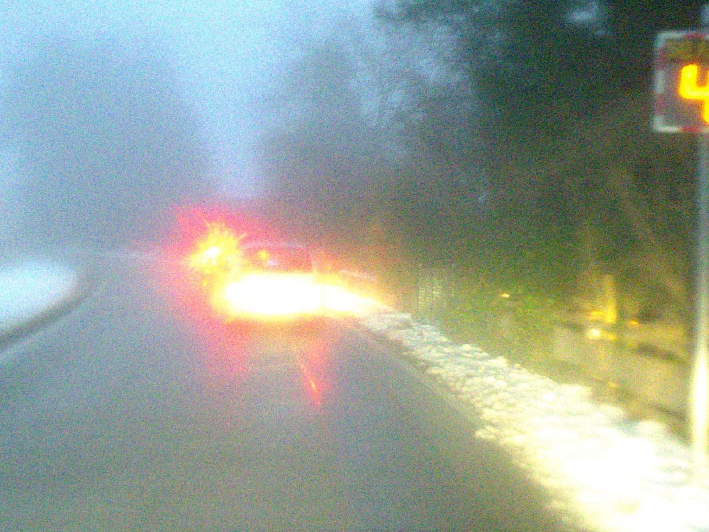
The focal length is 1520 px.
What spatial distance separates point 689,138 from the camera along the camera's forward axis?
828 centimetres

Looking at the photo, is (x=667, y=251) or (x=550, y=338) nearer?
(x=667, y=251)

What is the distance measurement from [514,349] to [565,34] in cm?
682

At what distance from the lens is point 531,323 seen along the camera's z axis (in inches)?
675

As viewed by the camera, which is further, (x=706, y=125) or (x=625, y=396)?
(x=625, y=396)

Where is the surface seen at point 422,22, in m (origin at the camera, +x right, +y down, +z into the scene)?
(0.78, -2.79, 17.47)

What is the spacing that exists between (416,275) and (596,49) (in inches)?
628

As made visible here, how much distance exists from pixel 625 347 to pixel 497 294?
7.37 meters

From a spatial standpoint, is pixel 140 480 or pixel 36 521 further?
pixel 140 480

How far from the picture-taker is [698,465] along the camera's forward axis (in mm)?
9903

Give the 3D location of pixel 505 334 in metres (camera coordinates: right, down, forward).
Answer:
(1.91, 0.86, 19.16)

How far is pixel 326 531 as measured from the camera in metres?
8.06

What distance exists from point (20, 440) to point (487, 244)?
11.0m

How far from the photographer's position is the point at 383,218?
34984 mm

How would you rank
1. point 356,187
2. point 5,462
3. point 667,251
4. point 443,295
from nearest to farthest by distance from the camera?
point 5,462, point 667,251, point 443,295, point 356,187

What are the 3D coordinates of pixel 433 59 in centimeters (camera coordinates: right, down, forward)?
(112, -291, 2153)

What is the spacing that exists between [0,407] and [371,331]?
11.0 metres

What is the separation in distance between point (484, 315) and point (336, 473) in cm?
1097

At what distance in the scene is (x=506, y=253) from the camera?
1927 centimetres

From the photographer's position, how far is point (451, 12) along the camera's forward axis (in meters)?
17.4

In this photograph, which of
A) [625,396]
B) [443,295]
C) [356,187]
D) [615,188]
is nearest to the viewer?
[615,188]

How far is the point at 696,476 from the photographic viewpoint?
963cm

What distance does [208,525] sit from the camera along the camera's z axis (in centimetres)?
831
